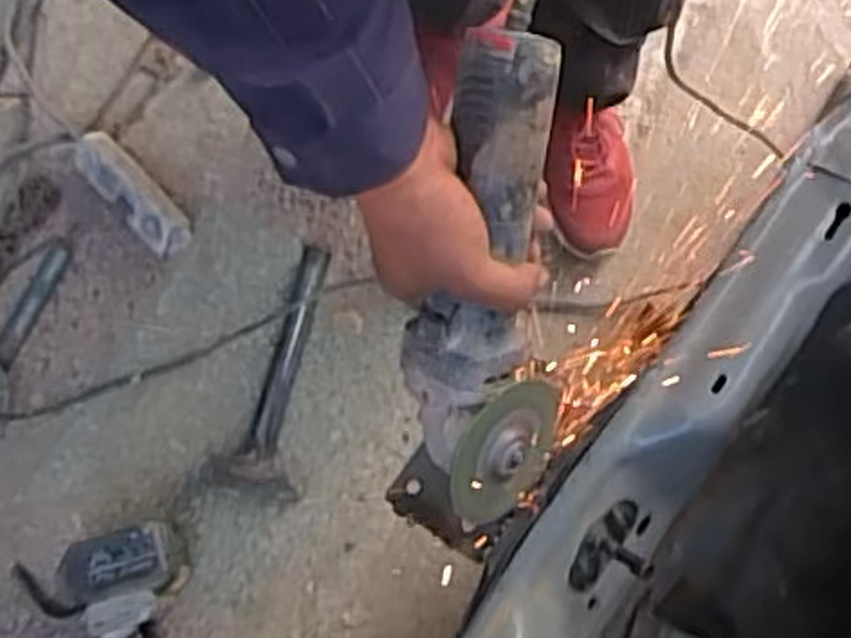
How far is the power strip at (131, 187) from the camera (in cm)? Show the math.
Edges: (80, 136), (182, 248)
Actual size across the view ≈ 17.9 cm
Apparent size = √((182 - 80)² + (248 - 136)²) = 151 px
Focal length ≈ 1030 px
Depth = focal length × actual size / apparent size = 1030 × 17.9 / 151 = 122.1 cm
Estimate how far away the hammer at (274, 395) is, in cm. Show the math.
Edges: (305, 244), (268, 501)
Actual size across the view ≈ 29.7 cm
Apparent size = √((305 - 268)² + (501 - 244)²) = 260 px
Depth = focal length × actual size / apparent size = 1030 × 29.7 / 260 = 117.7 cm
